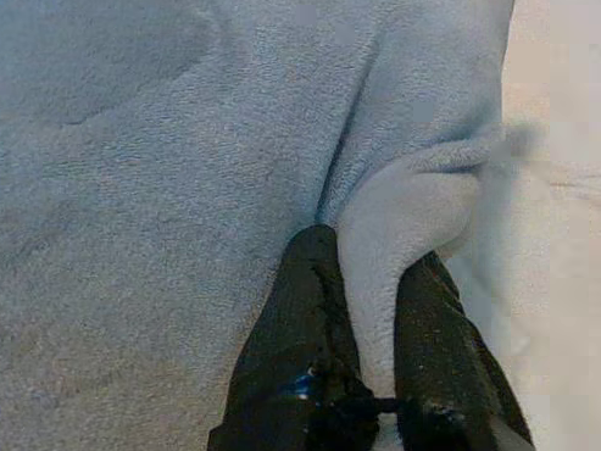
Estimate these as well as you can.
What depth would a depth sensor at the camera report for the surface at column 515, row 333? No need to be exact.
Approx. 11 inches.

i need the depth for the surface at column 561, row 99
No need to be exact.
Approx. 16 inches.

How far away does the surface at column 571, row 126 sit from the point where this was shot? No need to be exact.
Approx. 15 inches.

